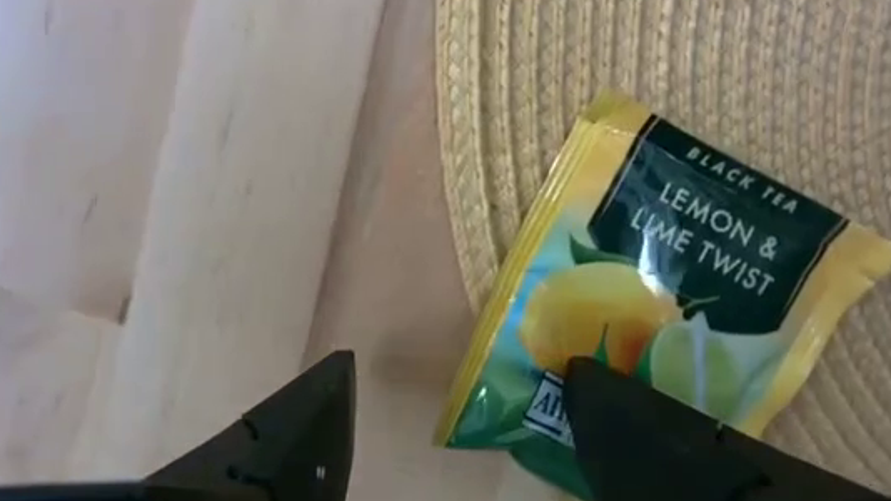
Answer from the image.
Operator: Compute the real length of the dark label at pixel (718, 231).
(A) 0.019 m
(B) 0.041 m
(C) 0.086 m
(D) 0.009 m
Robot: B
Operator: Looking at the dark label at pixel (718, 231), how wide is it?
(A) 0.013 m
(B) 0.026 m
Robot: B
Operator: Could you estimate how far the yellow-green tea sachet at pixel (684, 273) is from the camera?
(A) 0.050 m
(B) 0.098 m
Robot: B
